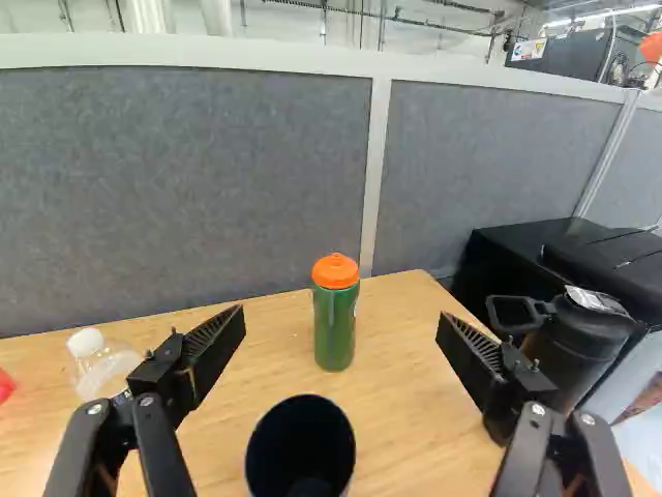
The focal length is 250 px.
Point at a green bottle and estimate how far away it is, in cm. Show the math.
Pixel: (334, 271)
Opposite edges: (314, 311), (355, 311)
Apparent span = 355 - 314 = 41 px
Actual span ≈ 6.0 cm
Distance from the camera = focal length * actual span / apparent span = 250 * 6.0 / 41 = 36.6 cm
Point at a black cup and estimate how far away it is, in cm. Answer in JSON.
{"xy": [302, 445], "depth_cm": 26.5}
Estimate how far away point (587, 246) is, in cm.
56.8
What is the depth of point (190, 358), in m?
0.12
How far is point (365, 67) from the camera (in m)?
0.46
